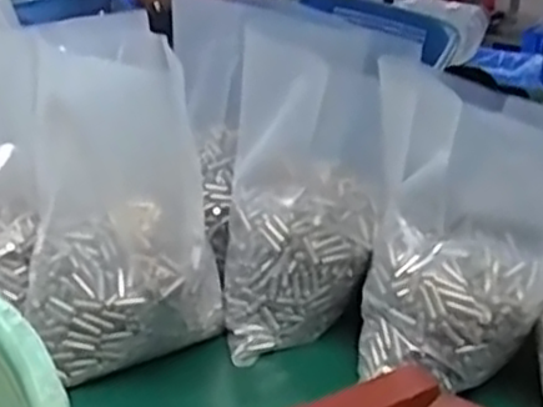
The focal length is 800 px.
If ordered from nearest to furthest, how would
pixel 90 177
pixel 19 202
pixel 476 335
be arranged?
1. pixel 476 335
2. pixel 90 177
3. pixel 19 202

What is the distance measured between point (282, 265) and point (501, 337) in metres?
0.154

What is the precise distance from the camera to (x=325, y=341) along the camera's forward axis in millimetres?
592

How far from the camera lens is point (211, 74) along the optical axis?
64.0 centimetres

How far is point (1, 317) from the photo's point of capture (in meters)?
0.471

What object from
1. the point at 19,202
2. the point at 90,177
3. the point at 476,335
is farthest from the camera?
the point at 19,202

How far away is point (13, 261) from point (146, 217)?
97 mm

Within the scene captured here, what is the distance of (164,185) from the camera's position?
54.5cm

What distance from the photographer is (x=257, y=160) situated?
583mm

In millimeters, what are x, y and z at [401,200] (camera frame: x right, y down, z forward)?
(87, -2, 535)

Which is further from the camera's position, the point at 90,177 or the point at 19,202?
the point at 19,202

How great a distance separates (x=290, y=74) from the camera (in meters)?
0.534

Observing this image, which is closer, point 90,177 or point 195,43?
point 90,177

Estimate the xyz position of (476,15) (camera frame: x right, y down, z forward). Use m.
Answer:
(0.266, -0.244, 1.028)

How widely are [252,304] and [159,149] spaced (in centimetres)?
13.3

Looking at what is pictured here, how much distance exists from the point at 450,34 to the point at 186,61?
36.5 cm

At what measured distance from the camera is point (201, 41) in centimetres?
64.0

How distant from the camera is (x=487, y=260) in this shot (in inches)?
20.25

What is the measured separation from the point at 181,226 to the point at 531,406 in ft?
0.869

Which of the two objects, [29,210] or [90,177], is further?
[29,210]

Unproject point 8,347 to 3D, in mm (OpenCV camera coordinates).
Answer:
(-144, 79, 447)

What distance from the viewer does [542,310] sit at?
491 millimetres

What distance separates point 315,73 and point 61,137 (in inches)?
6.90
